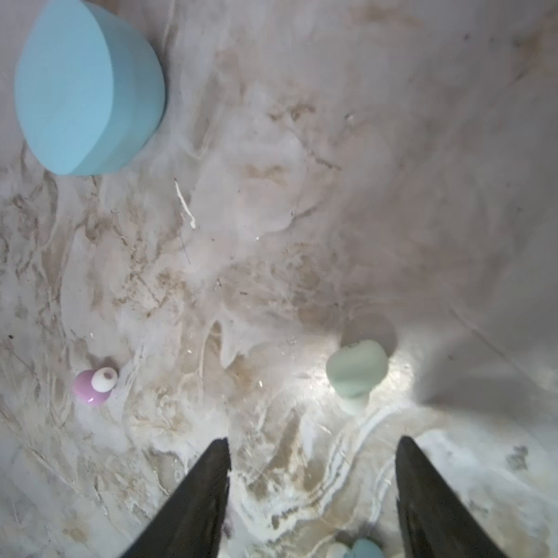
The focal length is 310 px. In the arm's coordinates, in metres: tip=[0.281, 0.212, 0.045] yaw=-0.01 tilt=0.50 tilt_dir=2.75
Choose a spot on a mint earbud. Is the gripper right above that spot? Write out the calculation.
Mint earbud: at (355, 370)
Going straight down, the gripper lands at: (344, 396)
Gap right in the picture ≈ 0.007 m
Gap up in the picture ≈ 0.017 m
Picture right, in the arm's axes = (cos(yaw), sin(yaw)) = (cos(-0.01), sin(-0.01)) = (1.000, -0.010)
Picture up, in the arm's axes = (-sin(yaw), cos(yaw)) = (0.010, 1.000)
Move = gap right × picture right + gap up × picture up = 0.007 × (1.000, -0.010) + 0.017 × (0.010, 1.000) = (0.007, 0.017) m
Target = tip + move = (0.281, 0.212) + (0.007, 0.017) = (0.288, 0.229) m
Distance to move = √(0.007² + 0.017²) = 0.018 m
Lined up (within 0.02 m)? 0.018 < 0.02, so yes
